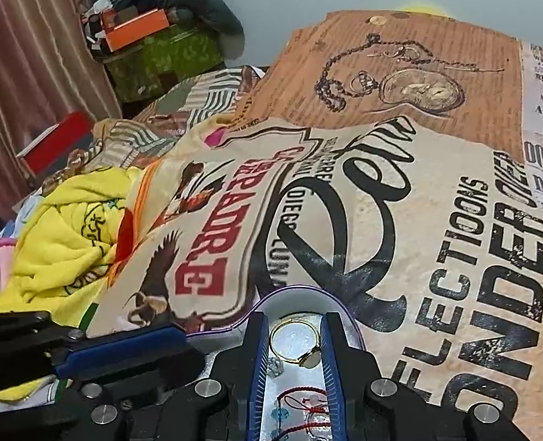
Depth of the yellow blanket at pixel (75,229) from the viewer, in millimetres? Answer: 420
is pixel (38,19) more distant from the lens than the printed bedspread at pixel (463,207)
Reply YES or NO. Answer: YES.
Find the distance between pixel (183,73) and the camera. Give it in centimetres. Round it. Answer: 145
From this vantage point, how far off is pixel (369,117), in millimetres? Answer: 413
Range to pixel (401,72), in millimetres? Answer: 476
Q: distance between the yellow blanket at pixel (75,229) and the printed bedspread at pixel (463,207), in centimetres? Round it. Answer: 46
